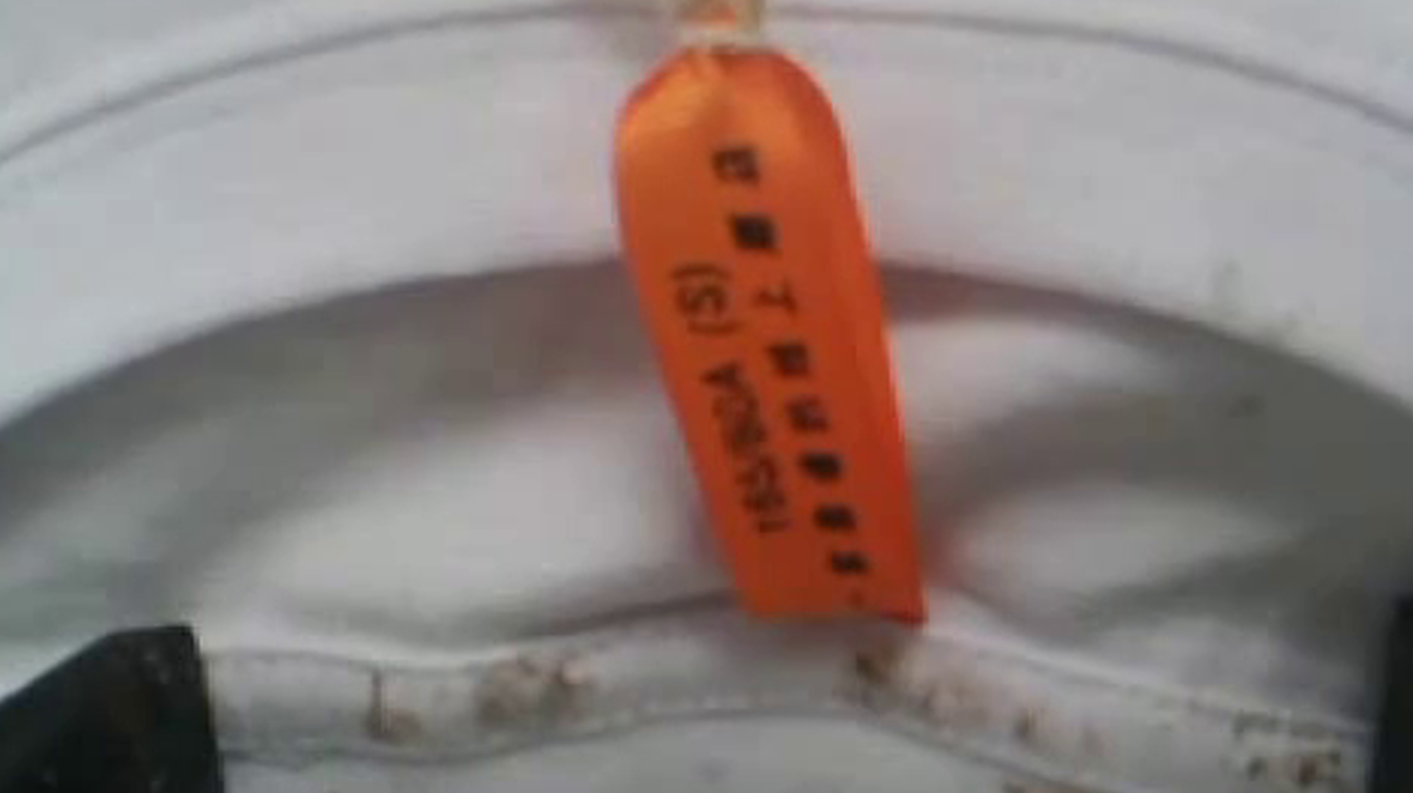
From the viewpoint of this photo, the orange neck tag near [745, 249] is 0.10 metres away.
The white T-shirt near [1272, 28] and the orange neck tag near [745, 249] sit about 0.04 metres from each other.
